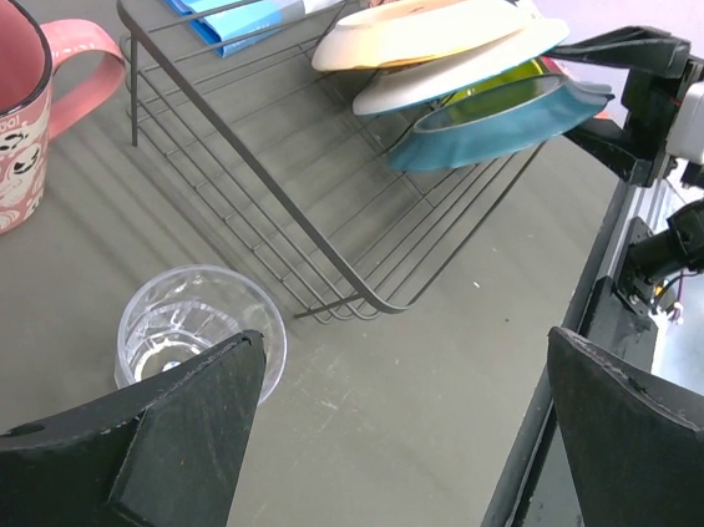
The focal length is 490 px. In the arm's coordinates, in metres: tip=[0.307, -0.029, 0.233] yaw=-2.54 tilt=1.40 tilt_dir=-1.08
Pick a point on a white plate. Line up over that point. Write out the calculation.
White plate: pixel (395, 90)
Where the gripper would land: (226, 445)
Gap right in the image ≈ 0.065 m
Gap up in the image ≈ 0.272 m
Image right, in the arm's axes = (cos(yaw), sin(yaw)) = (cos(-2.54), sin(-2.54)) = (-0.824, -0.566)
Image up, in the arm's axes = (-sin(yaw), cos(yaw)) = (0.566, -0.824)
Move = gap right × image right + gap up × image up = 0.065 × (-0.824, -0.566) + 0.272 × (0.566, -0.824) = (0.100, -0.261) m
New position = tip + move = (0.307, -0.029) + (0.100, -0.261) = (0.407, -0.290) m
Length of the move = √(0.100² + (-0.261)²) = 0.280 m
Lined up already (within 0.02 m)? 0.280 ≥ 0.02, so no
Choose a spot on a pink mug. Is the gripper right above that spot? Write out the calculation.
Pink mug: pixel (29, 50)
Where the gripper would land: (226, 445)
Gap right in the image ≈ -0.148 m
Gap up in the image ≈ 0.150 m
Image right, in the arm's axes = (cos(yaw), sin(yaw)) = (cos(-2.54), sin(-2.54)) = (-0.824, -0.566)
Image up, in the arm's axes = (-sin(yaw), cos(yaw)) = (0.566, -0.824)
Move = gap right × image right + gap up × image up = -0.148 × (-0.824, -0.566) + 0.150 × (0.566, -0.824) = (0.207, -0.040) m
New position = tip + move = (0.307, -0.029) + (0.207, -0.040) = (0.514, -0.069) m
Length of the move = √(0.207² + (-0.040)²) = 0.211 m
Lined up (within 0.02 m)? 0.211 ≥ 0.02, so no
